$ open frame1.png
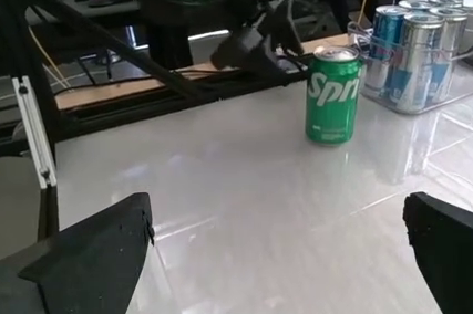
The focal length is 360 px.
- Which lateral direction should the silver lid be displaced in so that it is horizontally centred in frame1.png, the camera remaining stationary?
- left
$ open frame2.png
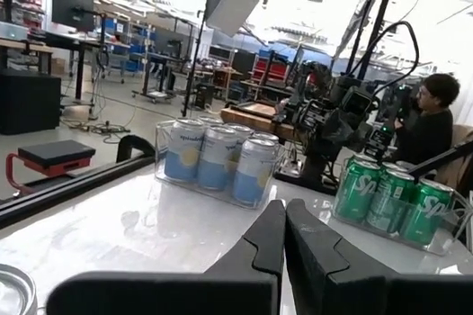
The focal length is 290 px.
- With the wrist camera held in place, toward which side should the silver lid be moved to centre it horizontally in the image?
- right
